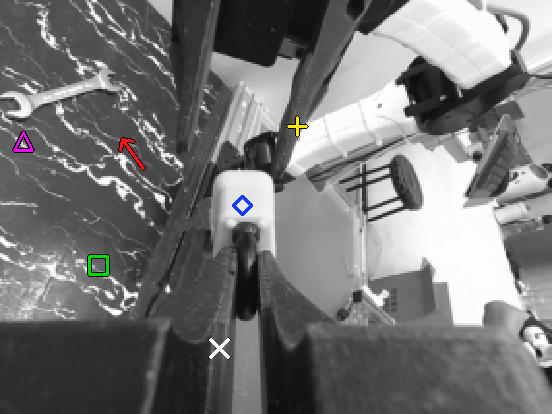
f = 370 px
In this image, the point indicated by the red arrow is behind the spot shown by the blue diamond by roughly 37 cm.
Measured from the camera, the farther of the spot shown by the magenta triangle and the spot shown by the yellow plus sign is the spot shown by the magenta triangle.
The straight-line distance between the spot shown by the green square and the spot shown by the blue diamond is 35 cm.
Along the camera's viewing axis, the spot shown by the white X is 6 cm out.
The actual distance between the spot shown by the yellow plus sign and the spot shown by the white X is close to 13 cm.
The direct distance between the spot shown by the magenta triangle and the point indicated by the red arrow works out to 14 cm.
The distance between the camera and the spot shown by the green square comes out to 44 cm.
